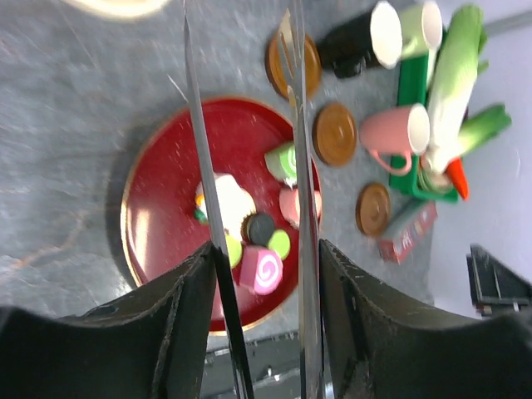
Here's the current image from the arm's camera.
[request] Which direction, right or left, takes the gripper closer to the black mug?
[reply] right
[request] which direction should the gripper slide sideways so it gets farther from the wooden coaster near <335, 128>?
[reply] left
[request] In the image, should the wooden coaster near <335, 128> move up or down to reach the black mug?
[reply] up
